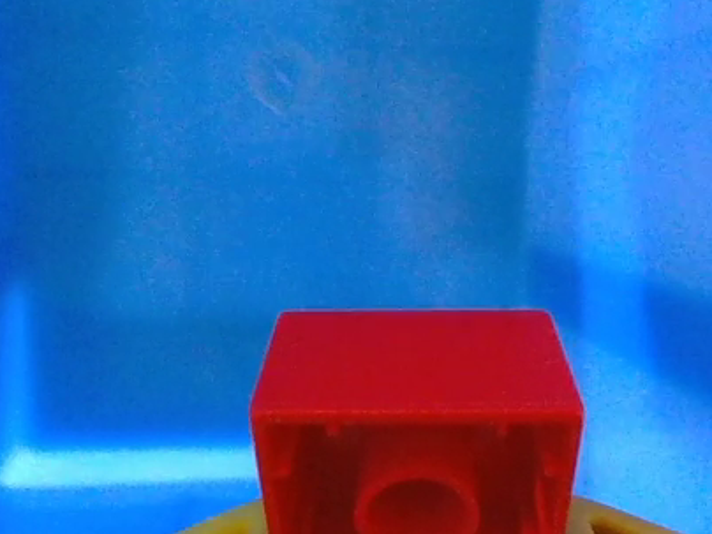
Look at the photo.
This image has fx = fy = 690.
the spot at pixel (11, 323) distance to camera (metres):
0.170
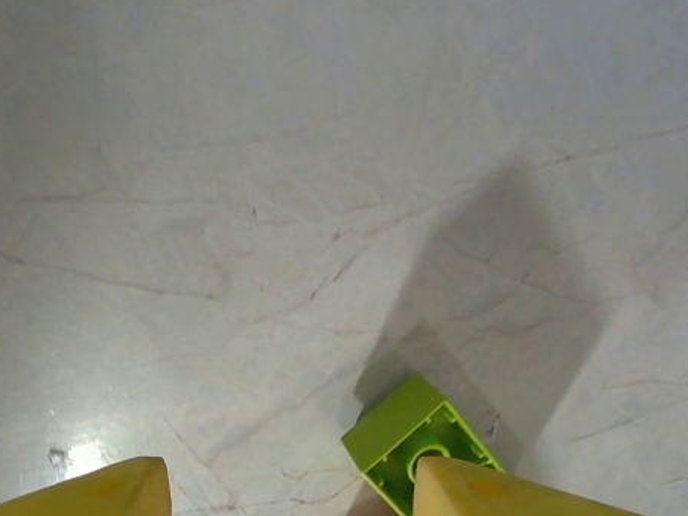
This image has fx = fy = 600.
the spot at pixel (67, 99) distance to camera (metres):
0.140
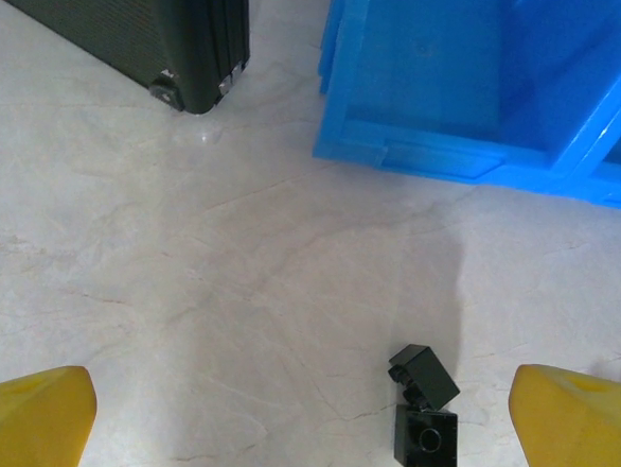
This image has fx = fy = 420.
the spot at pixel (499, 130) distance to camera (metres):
0.315
